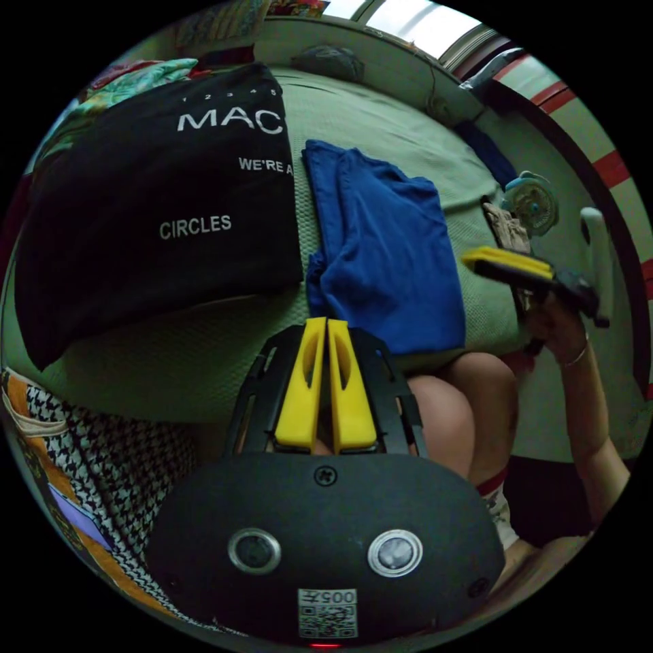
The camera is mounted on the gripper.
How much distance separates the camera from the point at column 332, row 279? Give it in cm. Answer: 28.8 centimetres.
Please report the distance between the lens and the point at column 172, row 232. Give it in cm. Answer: 14.1 centimetres.
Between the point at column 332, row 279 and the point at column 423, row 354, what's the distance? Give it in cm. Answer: 23.5 centimetres.
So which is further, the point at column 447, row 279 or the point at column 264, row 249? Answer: The point at column 447, row 279.
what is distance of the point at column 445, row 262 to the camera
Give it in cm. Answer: 38.9 centimetres.
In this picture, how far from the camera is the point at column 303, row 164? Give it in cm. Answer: 29.5 centimetres.
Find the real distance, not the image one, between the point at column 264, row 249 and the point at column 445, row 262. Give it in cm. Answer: 40.2 centimetres.
